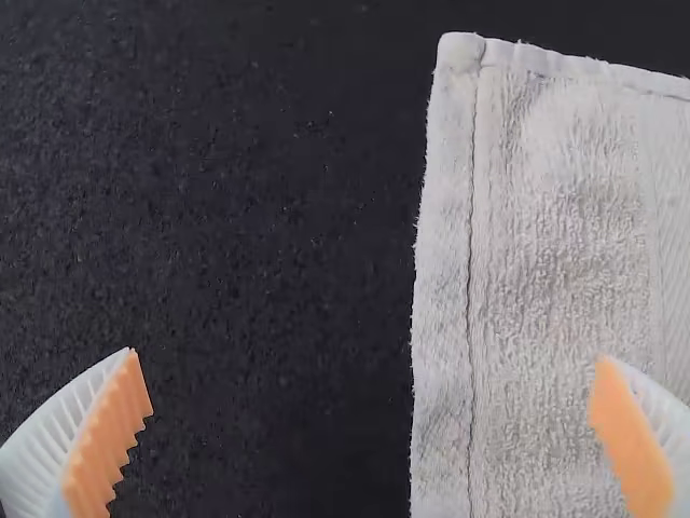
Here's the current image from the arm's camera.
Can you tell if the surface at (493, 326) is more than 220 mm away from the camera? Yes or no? No
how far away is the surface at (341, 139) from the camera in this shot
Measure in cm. Depth: 16 cm.
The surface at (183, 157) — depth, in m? Somewhere near 0.16 m.
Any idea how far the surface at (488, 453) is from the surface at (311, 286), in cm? It's about 6 cm.
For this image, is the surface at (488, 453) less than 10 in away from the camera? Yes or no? Yes
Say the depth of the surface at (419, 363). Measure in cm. Estimated at 14 cm.
